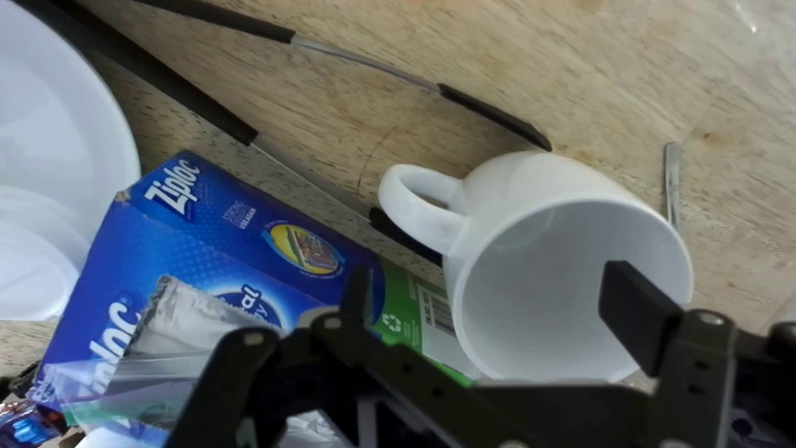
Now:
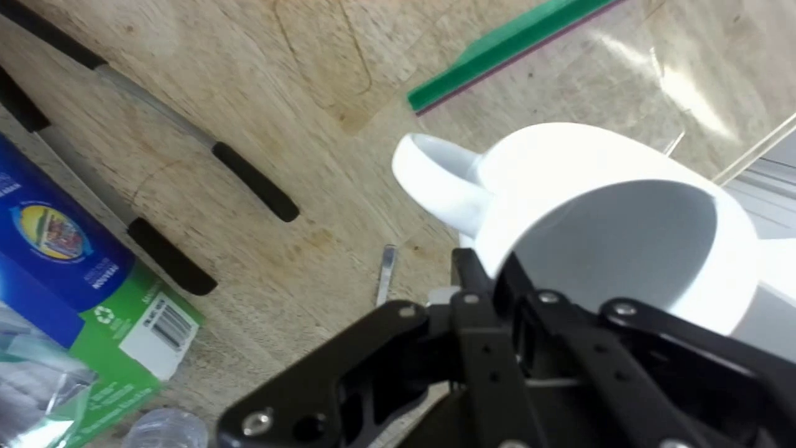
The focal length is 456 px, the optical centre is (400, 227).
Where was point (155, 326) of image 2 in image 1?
[436, 321]
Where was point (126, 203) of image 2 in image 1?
[354, 197]
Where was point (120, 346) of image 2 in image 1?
[424, 352]
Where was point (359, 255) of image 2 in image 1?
[631, 169]
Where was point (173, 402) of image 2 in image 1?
hidden
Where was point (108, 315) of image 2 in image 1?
[395, 321]
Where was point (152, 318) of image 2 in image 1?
[430, 314]
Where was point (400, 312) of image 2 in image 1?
on the gripper
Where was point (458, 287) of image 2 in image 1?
on the gripper
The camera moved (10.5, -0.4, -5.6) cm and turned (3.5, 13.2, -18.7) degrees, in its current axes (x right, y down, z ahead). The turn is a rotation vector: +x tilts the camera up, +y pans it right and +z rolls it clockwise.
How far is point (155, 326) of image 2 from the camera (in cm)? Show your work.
Same point in image 1: (436, 321)
Lens distortion: small
Without the rotation = (436, 321) rotated by (-3.5, -13.2, 18.7) degrees = (294, 341)
Parallax in x = 294 - 155 = 139 px
Pixels from centre = 294 - 400 = -106 px
Depth = (focal length * move right - pixels from centre * move ahead) / parallax = (456 * 10.5 - (-106) * (-5.6)) / 139 = (4788 - 593.6) / 139 = 4194.4 / 139 = 30.2 cm
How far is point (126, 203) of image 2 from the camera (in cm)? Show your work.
Same point in image 1: (354, 197)
Lens distortion: small
Without the rotation = (354, 197) rotated by (-3.5, -13.2, 18.7) degrees = (254, 192)
Parallax in x = 254 - 126 = 128 px
Pixels from centre = 254 - 400 = -146 px
Depth = (focal length * move right - pixels from centre * move ahead) / parallax = (456 * 10.5 - (-146) * (-5.6)) / 128 = (4788 - 817.6) / 128 = 3970.4 / 128 = 31.0 cm
